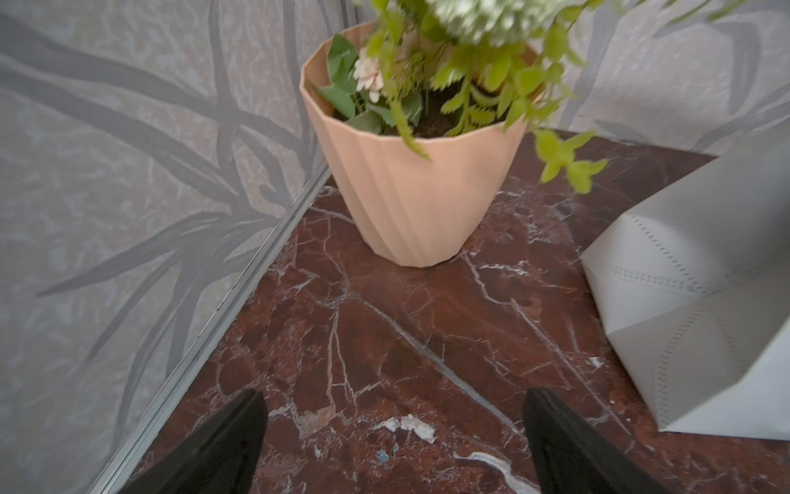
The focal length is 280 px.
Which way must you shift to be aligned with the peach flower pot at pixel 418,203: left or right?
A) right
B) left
A
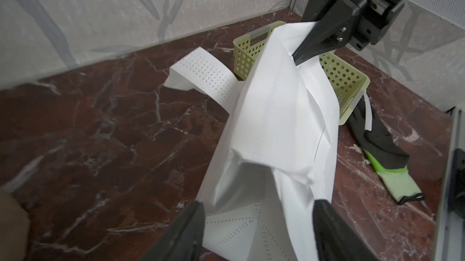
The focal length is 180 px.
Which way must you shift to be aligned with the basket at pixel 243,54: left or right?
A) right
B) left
B
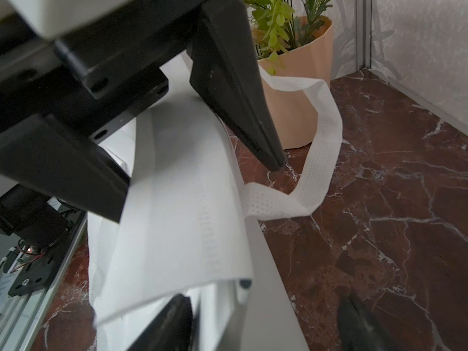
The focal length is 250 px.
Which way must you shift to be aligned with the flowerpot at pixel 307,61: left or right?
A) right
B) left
A
